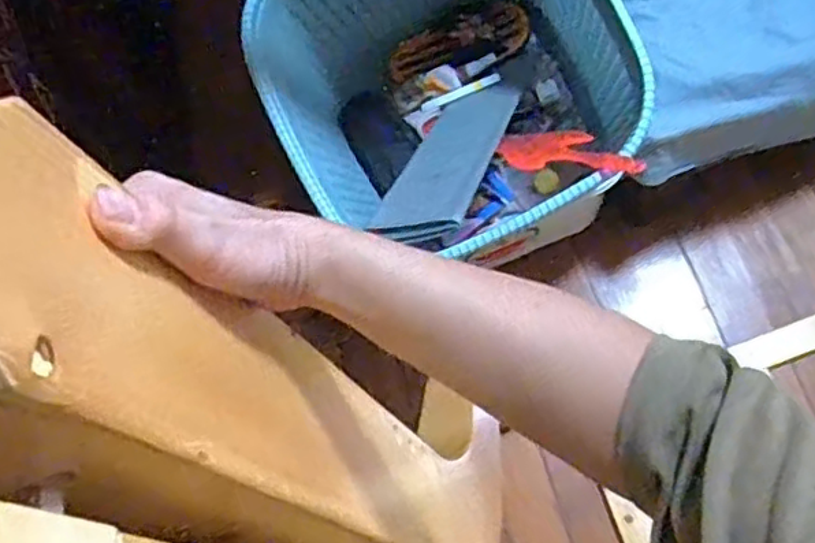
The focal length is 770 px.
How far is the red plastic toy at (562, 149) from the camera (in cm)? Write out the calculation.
Edge pixels: (500, 158), (643, 162)
Actual span ≈ 17.0 cm
Span in pixels = √((643 - 500)² + (162 - 158)²) = 143 px
Depth = focal length × actual span / span in pixels = 770 × 17.0 / 143 = 91.5 cm
